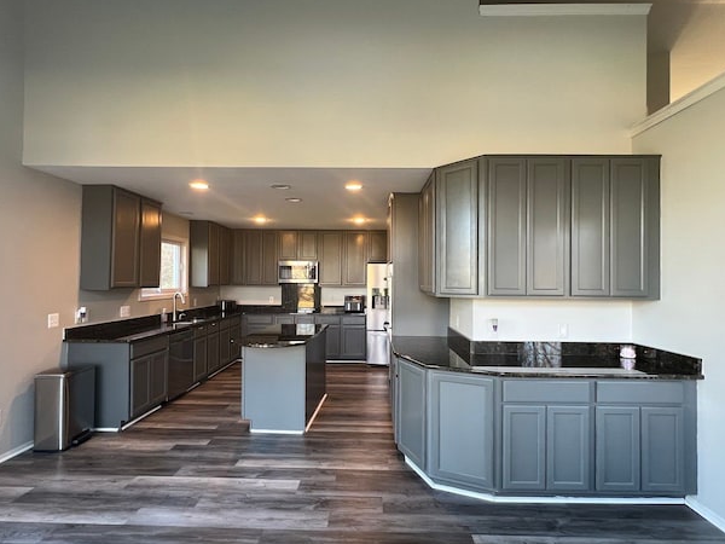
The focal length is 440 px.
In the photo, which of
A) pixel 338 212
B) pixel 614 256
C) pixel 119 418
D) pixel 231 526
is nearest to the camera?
pixel 231 526

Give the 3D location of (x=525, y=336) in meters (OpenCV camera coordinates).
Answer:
(1.33, 0.53, 3.61)

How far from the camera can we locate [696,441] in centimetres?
284

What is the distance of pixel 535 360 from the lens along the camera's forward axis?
332 cm

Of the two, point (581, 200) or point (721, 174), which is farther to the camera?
point (581, 200)

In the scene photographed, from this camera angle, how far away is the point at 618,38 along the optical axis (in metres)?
3.60

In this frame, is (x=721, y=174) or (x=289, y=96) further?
(x=289, y=96)

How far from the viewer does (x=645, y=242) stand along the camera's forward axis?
10.7 ft

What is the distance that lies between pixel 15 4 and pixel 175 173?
5.86ft

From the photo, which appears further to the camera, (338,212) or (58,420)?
(338,212)

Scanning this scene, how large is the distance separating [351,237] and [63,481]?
227 inches

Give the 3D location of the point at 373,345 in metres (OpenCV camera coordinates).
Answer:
(0.19, 1.22, 7.38)

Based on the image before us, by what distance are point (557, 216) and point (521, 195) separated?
0.31 meters

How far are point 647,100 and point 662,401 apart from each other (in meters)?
2.62

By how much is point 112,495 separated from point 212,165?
253cm

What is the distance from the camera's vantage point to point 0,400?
3.49m

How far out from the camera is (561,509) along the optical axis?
285cm

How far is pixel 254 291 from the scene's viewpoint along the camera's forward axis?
850 cm

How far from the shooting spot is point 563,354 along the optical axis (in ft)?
11.7

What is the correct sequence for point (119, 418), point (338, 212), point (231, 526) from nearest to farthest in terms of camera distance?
1. point (231, 526)
2. point (119, 418)
3. point (338, 212)

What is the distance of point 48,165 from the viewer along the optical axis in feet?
12.2

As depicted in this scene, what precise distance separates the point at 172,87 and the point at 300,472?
128 inches

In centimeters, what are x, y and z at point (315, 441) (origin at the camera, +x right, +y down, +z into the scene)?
(-42, 153, 396)
